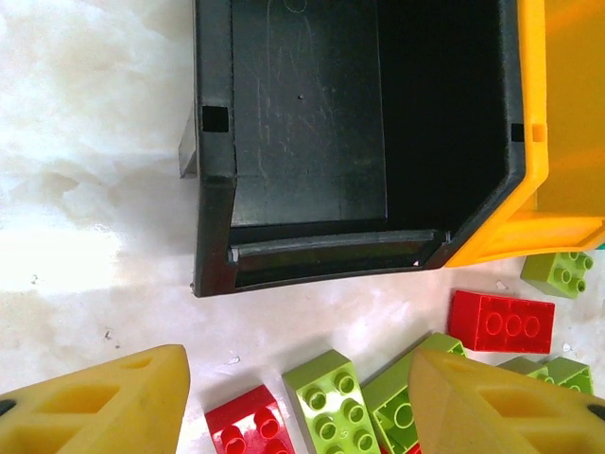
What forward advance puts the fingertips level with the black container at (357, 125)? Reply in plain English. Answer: About 136 millimeters along the axis.
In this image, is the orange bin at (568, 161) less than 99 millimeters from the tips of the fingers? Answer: No.
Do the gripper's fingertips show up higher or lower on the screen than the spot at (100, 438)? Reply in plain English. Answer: In the photo, the gripper's fingertips appear higher than the spot at (100, 438).
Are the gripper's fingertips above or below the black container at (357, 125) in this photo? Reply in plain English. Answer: The gripper's fingertips appear below the black container at (357, 125) in the photo.
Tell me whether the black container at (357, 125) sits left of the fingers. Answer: No.
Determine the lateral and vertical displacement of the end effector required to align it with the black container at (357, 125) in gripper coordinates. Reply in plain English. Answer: Move 31 millimeters right and 35 millimeters up.
